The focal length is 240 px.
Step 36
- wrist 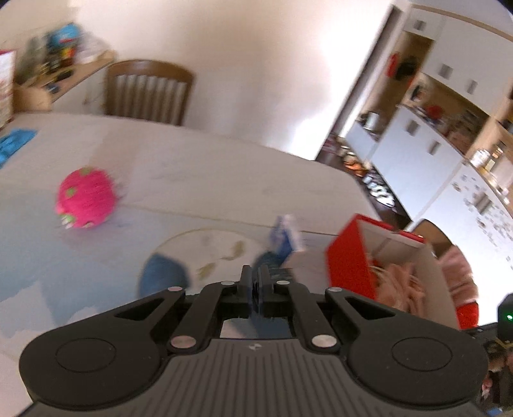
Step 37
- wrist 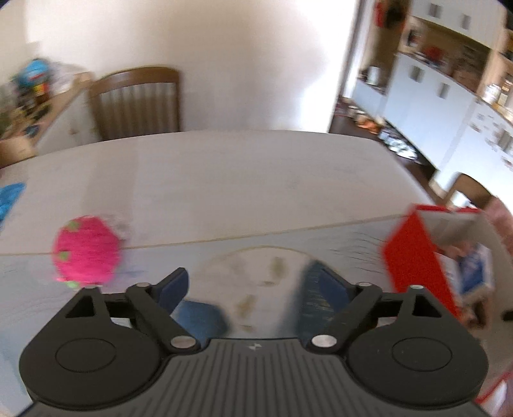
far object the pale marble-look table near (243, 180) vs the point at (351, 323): The pale marble-look table near (243, 180)
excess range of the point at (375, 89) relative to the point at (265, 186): 1.83 m
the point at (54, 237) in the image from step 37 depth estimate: 0.30 m
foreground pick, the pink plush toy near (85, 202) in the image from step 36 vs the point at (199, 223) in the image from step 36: The pink plush toy near (85, 202) in the image from step 36
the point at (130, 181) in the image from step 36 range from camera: 0.41 m
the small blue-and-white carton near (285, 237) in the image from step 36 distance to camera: 0.39 m
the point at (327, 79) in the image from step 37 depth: 1.14 m
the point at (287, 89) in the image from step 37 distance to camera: 1.15 m
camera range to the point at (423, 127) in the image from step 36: 1.81 m
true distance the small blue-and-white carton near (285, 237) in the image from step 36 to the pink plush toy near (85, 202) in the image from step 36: 0.32 m
